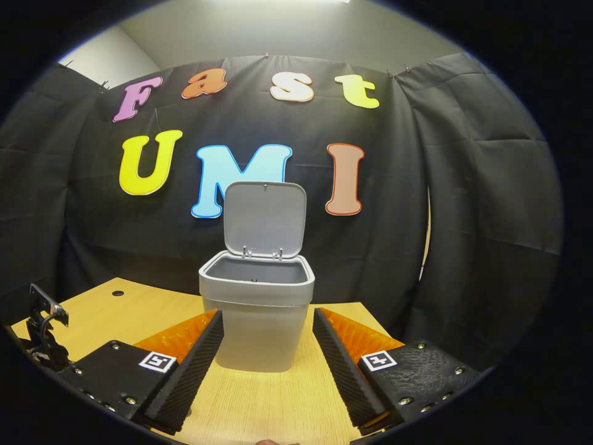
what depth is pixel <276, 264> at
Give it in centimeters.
Estimated at 48.6 cm.
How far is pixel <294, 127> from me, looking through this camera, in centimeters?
It's about 66.2 cm away.
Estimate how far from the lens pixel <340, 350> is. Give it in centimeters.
Roughly 8.5 cm.
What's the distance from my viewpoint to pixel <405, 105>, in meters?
Looks like 0.682 m.
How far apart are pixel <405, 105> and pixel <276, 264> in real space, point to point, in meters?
About 0.993 m.
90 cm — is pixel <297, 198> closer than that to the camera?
yes
